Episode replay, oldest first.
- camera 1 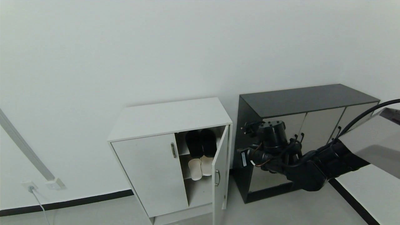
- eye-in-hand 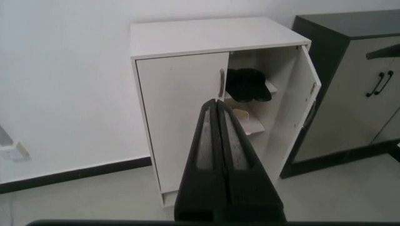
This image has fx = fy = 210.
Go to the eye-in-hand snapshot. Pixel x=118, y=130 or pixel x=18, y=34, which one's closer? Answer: pixel x=18, y=34
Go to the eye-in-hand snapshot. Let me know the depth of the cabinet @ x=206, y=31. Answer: approx. 0.665 m
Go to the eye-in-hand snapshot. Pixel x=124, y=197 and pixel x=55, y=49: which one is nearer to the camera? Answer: pixel x=55, y=49
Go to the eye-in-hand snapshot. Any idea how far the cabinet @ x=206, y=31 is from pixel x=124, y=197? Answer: approx. 0.935 m
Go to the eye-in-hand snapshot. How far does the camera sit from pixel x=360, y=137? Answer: approx. 1.163 m
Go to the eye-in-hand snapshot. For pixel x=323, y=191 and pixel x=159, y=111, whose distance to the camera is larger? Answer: pixel x=323, y=191
